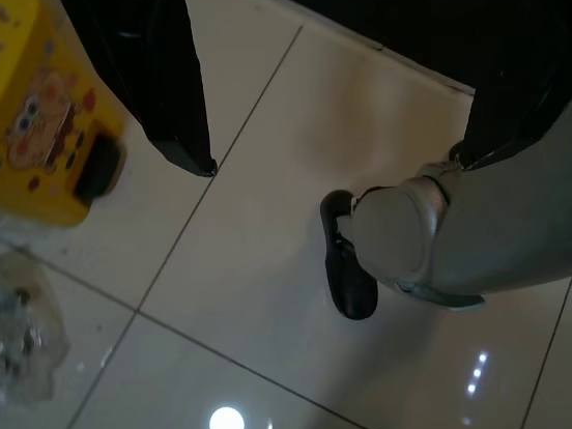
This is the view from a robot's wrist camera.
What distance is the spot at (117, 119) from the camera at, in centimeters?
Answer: Somewhere near 61.1 cm.
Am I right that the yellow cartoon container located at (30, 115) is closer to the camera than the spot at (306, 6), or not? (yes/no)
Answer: Yes
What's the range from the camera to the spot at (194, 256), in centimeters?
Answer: That's 59.4 cm.
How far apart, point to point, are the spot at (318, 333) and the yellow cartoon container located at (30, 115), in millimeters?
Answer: About 434 mm.
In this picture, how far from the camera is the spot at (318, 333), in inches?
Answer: The spot at (318, 333) sits about 22.8 in away.
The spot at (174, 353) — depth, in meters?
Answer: The depth is 0.561 m.
